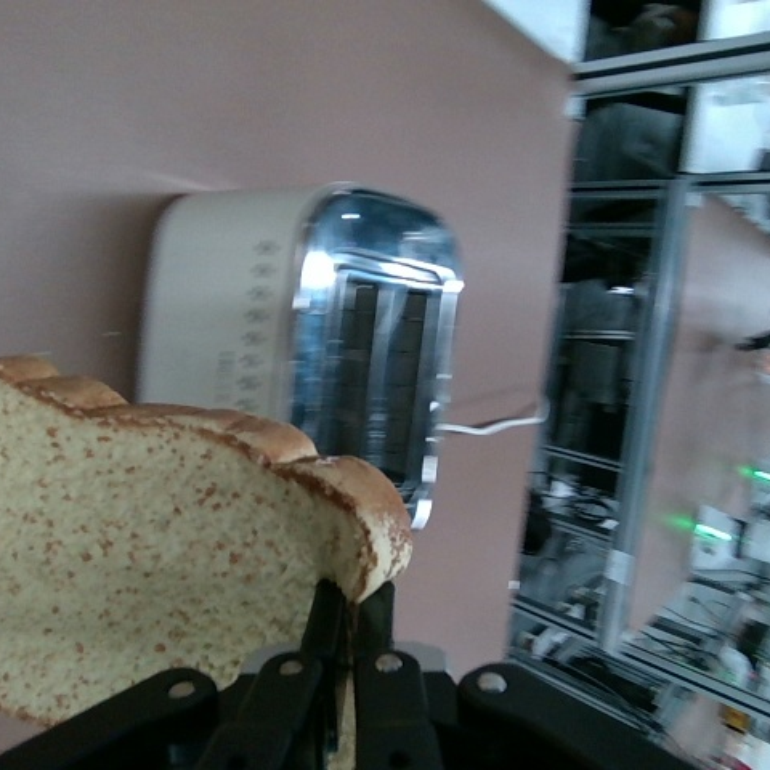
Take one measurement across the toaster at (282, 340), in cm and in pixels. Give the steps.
Actual span ≈ 22.6 cm
Edges: (144, 318), (450, 367)
Apparent span = √((450 - 144)² + (367 - 318)²) = 310 px
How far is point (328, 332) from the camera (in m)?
0.36
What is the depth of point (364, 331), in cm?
38.8
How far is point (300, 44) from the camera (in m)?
0.53
